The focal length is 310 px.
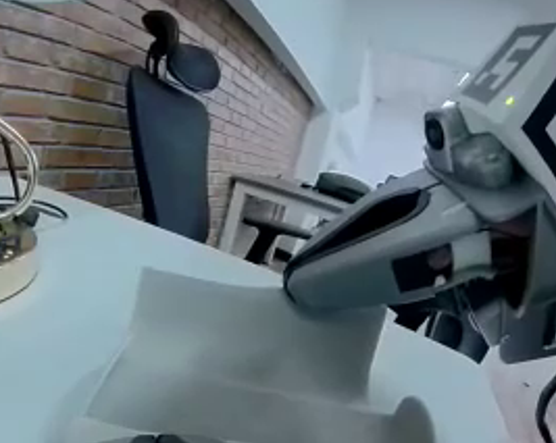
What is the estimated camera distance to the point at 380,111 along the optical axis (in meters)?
4.247

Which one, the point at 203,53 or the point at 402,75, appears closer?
the point at 203,53

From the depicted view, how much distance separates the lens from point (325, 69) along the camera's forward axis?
8.178 ft

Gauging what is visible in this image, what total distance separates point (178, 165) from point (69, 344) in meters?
0.731

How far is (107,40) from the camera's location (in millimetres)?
712

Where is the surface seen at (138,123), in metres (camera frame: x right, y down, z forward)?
(-0.278, -0.218, 0.614)

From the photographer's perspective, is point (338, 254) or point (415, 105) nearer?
point (338, 254)

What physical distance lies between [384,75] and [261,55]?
2.964 metres

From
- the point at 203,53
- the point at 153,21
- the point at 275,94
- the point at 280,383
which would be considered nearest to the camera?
the point at 280,383

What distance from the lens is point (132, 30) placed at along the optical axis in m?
0.787

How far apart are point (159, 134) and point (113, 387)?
68.7 centimetres

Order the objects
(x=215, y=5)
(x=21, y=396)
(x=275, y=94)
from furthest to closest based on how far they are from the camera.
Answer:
(x=275, y=94), (x=215, y=5), (x=21, y=396)

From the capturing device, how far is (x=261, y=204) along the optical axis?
76.42 inches

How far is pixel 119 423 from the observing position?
0.352 feet

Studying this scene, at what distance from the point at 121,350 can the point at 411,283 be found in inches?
6.02

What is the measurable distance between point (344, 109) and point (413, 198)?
128.97 inches

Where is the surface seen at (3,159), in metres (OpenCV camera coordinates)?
(-0.561, -0.167, 0.499)

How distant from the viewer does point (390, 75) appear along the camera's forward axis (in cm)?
406.0

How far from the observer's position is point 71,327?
0.151m

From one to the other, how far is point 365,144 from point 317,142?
1.512m

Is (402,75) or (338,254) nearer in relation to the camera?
(338,254)

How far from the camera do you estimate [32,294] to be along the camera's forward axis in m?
0.166

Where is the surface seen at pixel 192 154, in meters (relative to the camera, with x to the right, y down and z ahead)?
(-0.242, -0.204, 0.917)
